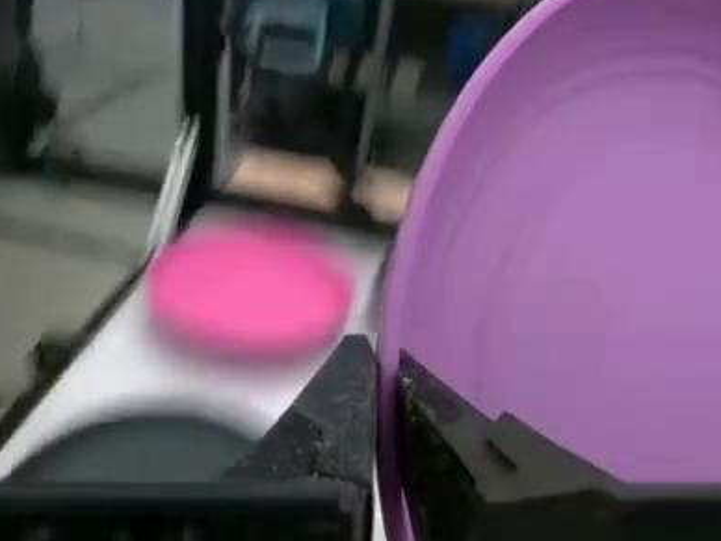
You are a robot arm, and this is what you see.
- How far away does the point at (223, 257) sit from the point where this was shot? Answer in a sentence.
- The z-distance from the camera to the point at (223, 257) is 599 millimeters.
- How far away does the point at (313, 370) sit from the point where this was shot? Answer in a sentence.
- The z-distance from the camera to the point at (313, 370) is 497 millimeters.
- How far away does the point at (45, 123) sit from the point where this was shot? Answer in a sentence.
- The z-distance from the camera to the point at (45, 123) is 694 millimeters.
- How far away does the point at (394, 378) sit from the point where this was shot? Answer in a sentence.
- The z-distance from the camera to the point at (394, 378) is 91 millimeters.
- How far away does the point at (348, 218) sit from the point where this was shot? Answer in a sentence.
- The z-distance from the camera to the point at (348, 218) is 701 millimeters.
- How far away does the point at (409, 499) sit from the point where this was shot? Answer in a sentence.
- The z-distance from the camera to the point at (409, 499) is 85 millimeters.
